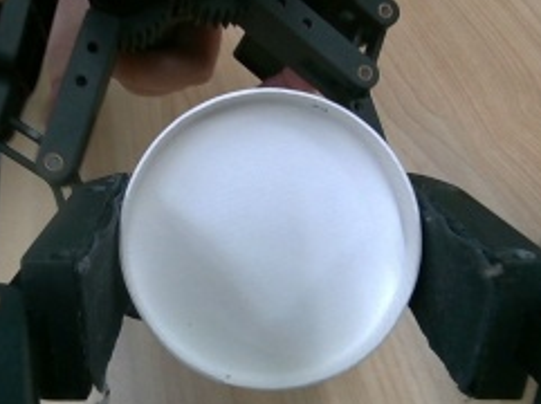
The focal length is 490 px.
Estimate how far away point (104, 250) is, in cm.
8.0
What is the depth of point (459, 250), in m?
0.08
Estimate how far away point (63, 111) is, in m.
0.14
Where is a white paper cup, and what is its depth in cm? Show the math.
Position in the image: (268, 252)
Edges: (270, 88), (270, 387)
Apparent size = 387 - 88 = 299 px
Real size ≈ 5.2 cm
Depth = focal length * real size / apparent size = 490 * 5.2 / 299 = 8.5 cm
